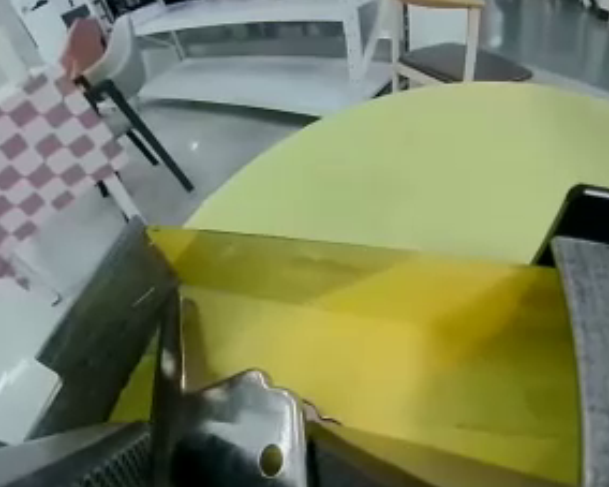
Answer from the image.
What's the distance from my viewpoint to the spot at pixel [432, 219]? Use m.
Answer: 0.214 meters
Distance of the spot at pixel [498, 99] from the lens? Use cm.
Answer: 30.5 centimeters
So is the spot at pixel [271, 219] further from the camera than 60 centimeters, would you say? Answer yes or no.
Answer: no
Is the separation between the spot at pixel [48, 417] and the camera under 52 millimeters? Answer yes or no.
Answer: no
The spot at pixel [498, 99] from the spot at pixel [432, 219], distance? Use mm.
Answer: 192 millimeters
